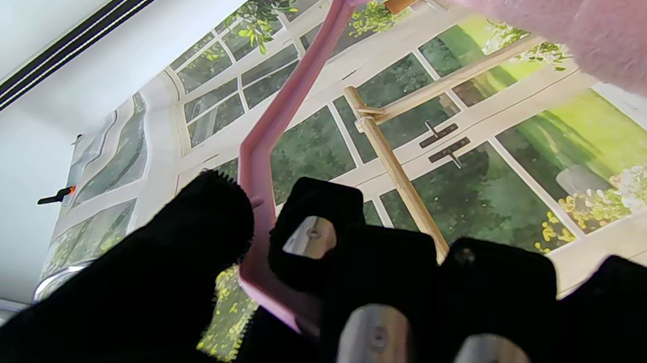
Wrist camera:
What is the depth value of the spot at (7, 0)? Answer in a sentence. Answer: Measured from the camera, the spot at (7, 0) is 86.2 centimeters away.
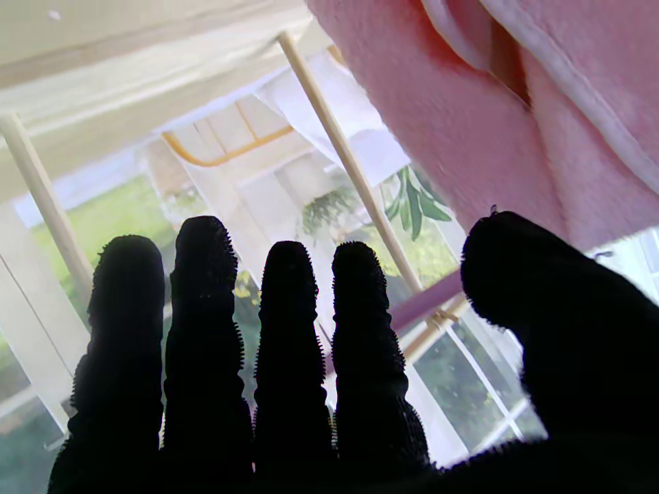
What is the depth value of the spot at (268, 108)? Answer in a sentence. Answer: Measured from the camera, the spot at (268, 108) is 56.6 centimeters away.
